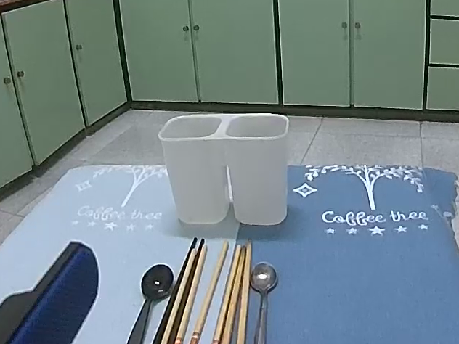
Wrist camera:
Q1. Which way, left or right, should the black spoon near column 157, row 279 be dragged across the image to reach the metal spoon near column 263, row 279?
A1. Right

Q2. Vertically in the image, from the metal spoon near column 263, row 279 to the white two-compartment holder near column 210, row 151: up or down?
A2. Up

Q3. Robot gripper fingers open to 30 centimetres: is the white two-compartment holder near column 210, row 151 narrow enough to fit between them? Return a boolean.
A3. True

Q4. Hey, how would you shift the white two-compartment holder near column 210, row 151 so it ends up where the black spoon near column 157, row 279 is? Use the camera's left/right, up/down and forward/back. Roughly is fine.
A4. 5 centimetres left, 13 centimetres down, 8 centimetres back

